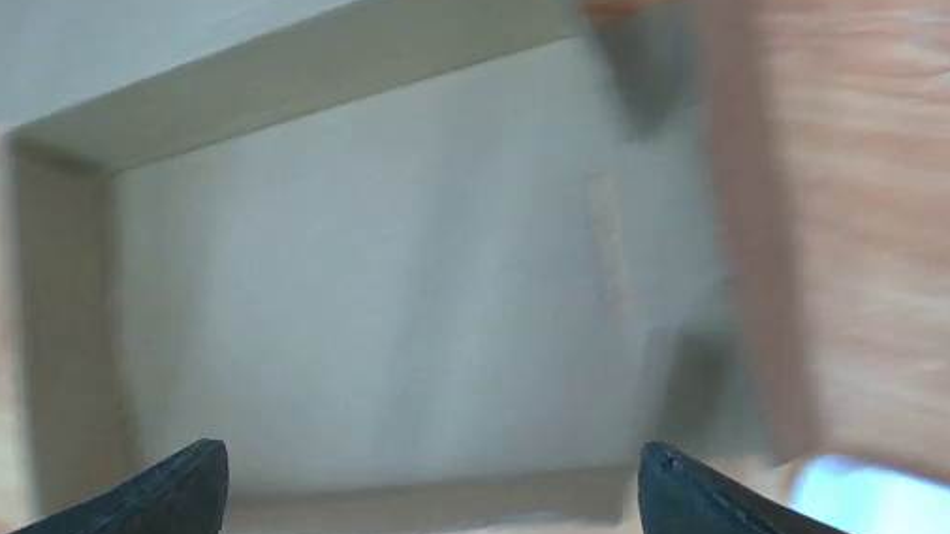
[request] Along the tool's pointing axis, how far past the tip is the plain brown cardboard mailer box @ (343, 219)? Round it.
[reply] 18 cm
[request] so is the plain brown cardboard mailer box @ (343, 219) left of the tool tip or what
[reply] yes
